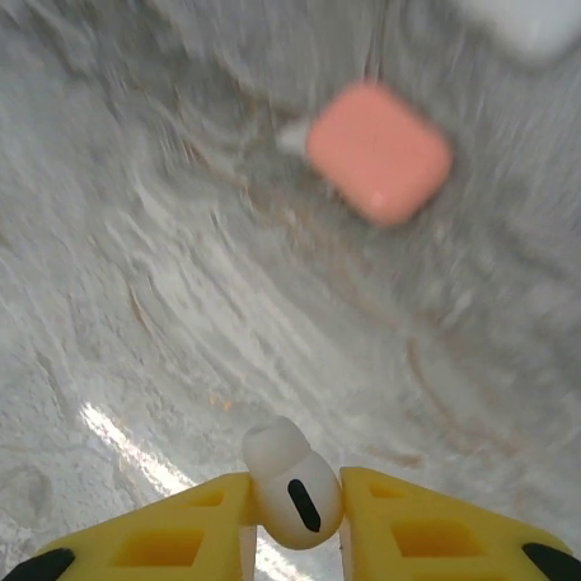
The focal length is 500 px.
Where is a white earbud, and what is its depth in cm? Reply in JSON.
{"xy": [296, 488], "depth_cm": 8.4}
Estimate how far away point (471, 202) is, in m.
0.212
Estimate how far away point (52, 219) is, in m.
0.256
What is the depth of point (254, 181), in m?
0.234
